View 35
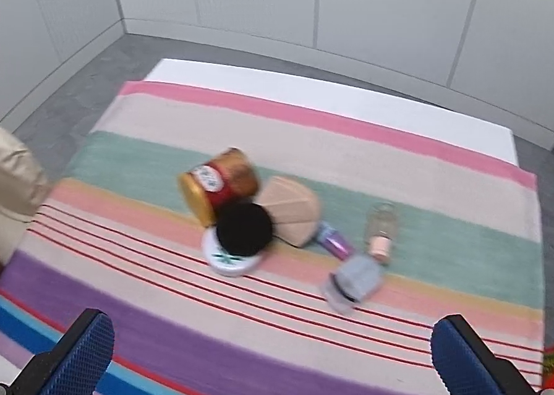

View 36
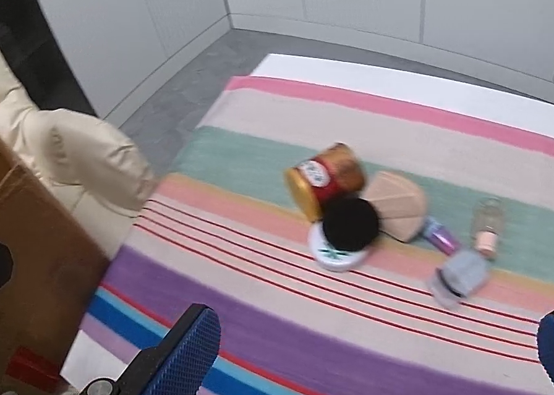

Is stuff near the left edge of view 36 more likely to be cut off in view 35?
Yes
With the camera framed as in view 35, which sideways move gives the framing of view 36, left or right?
Left
